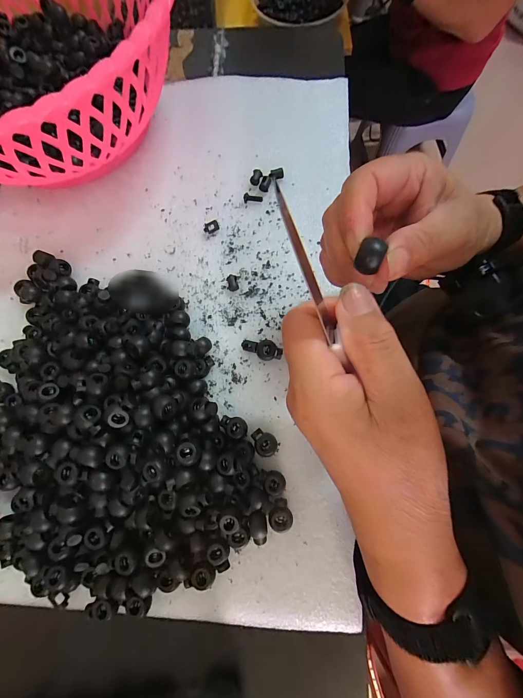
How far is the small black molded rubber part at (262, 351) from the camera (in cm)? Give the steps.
Endpoints: (244, 339), (280, 359)
Real size ≈ 3.5 cm
Apparent size = √((280 - 244)² + (359 - 339)²) = 41 px
Focal length ≈ 300 px
Distance = focal length × real size / apparent size = 300 × 3.5 / 41 = 25.6 cm
